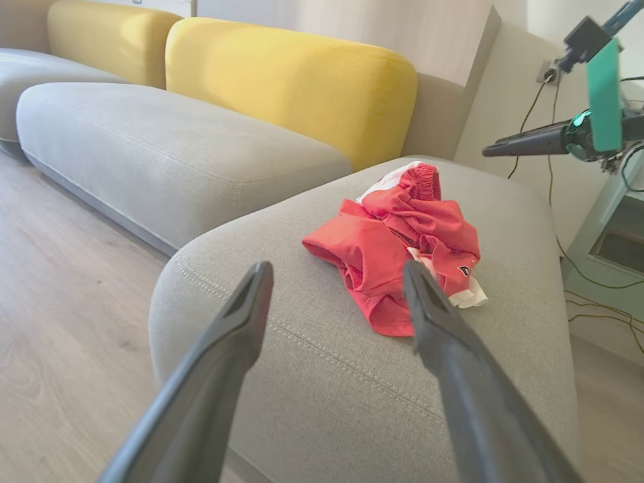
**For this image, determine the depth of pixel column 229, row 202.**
Its depth is about 742 millimetres.

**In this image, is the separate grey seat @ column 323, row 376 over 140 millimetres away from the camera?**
Yep.

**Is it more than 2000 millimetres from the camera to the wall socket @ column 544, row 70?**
Nope.

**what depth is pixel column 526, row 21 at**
That's 1142 millimetres.

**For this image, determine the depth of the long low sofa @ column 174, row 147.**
The depth is 798 millimetres.

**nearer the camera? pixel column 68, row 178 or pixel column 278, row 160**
The nearer one is pixel column 278, row 160.

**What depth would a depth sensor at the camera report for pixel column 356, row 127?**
The depth is 1068 millimetres.

